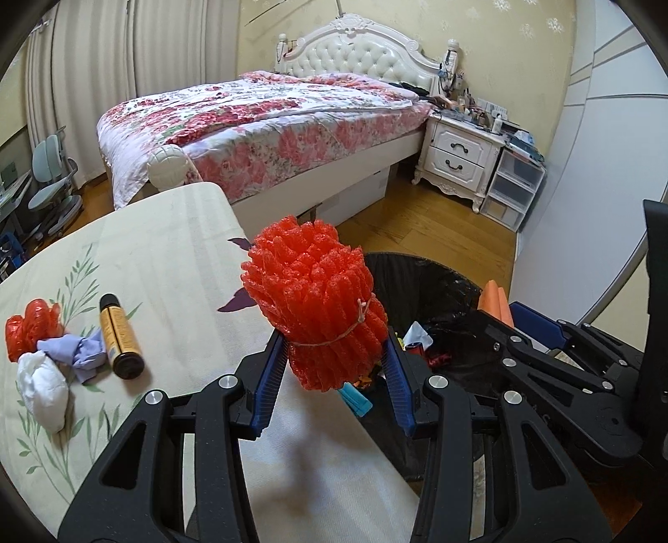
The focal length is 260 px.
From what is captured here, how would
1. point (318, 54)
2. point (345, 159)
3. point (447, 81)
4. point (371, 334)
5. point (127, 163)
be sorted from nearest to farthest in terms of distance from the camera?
1. point (371, 334)
2. point (127, 163)
3. point (345, 159)
4. point (447, 81)
5. point (318, 54)

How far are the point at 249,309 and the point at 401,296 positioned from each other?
22.1 cm

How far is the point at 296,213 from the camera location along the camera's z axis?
3.036 ft

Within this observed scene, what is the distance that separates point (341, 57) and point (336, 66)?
109mm

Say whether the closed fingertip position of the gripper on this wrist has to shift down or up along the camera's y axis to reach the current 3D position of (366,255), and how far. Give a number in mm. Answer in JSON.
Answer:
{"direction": "up", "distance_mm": 53}

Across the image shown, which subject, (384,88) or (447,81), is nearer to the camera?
(384,88)

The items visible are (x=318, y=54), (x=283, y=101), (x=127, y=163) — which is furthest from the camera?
(x=318, y=54)

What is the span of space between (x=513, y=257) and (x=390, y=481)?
5.217ft

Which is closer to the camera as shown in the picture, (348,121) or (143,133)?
(143,133)

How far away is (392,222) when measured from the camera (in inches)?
54.48

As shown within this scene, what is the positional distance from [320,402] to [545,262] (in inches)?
39.76

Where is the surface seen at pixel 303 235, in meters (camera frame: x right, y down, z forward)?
(-0.012, -0.013, 0.100)

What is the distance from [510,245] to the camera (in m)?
1.365

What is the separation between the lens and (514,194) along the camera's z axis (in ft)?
4.533

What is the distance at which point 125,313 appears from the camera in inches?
5.91

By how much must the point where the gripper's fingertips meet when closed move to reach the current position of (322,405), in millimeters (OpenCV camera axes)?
(-7, 44, 4)

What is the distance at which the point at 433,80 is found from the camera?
1.493m

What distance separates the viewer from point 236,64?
220.0 cm

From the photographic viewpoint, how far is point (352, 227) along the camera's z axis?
4.325ft

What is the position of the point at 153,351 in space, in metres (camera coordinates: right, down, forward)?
(-0.122, 0.055, 0.135)

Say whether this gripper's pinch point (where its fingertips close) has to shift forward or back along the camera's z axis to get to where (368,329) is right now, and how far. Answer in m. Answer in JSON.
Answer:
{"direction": "back", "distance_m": 0.036}

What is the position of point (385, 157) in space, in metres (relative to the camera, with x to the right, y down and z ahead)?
(0.268, -0.598, 1.261)

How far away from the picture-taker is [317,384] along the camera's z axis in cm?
10.1

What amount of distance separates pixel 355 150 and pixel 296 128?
38.4 centimetres

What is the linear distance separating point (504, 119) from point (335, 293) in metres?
2.143

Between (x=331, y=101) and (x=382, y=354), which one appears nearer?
(x=382, y=354)

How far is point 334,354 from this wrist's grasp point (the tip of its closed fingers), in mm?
37
